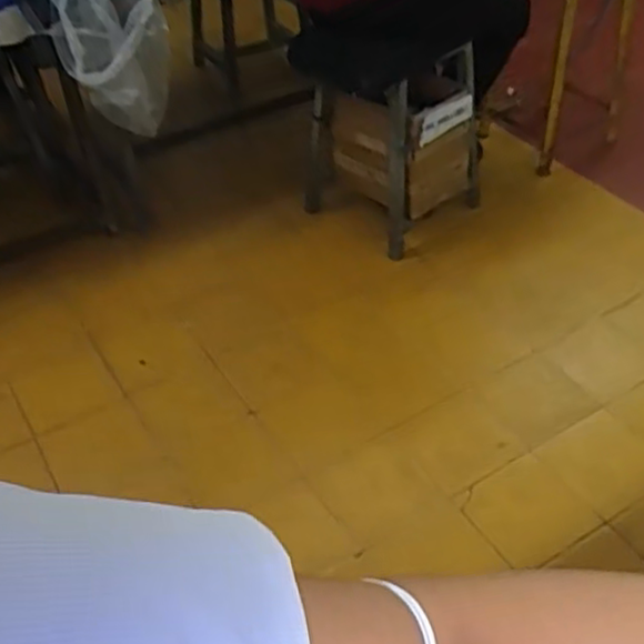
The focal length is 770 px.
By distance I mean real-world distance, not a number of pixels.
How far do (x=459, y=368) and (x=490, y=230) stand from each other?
441 mm

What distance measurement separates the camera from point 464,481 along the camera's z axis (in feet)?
4.74

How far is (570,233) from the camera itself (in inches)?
73.66

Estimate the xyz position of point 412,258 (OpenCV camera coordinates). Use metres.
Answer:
(0.223, -0.155, 1.904)

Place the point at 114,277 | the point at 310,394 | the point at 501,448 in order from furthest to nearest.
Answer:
the point at 114,277, the point at 310,394, the point at 501,448

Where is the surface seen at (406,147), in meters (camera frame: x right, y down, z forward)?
(0.193, -0.393, 1.770)

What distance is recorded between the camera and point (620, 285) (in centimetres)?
178.3

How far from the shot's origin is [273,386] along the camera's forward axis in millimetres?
1660

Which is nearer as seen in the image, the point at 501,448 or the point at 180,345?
the point at 501,448

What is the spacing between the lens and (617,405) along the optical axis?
1.54 metres

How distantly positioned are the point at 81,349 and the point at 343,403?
622mm

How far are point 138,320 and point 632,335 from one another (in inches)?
43.19

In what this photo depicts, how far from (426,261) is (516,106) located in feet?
2.81

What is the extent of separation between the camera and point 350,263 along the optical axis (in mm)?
1899

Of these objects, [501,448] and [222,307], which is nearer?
[501,448]

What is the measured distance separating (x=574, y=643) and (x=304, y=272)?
1595 mm

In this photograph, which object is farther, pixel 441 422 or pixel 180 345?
pixel 180 345

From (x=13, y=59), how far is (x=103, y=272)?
522 mm

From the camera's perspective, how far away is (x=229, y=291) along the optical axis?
72.13 inches

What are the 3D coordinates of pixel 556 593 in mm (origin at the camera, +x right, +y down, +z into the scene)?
(110, 127, 352)

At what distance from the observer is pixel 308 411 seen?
1.62 m

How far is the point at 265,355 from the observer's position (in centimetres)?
171.7

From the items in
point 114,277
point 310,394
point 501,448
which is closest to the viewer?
point 501,448
